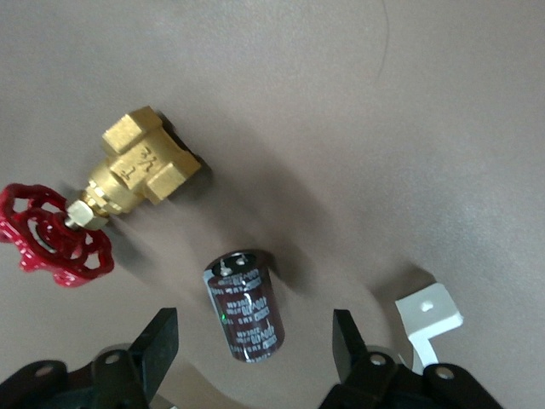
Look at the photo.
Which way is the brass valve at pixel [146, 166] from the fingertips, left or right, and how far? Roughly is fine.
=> Should be 4 centimetres left.
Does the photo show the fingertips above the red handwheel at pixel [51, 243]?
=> Nope.
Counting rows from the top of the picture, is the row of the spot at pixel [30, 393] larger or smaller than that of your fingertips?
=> The row number is larger for the spot at pixel [30, 393].
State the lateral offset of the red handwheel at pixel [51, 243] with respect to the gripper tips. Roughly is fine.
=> Maybe 8 centimetres left.
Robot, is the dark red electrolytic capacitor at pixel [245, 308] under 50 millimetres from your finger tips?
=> yep
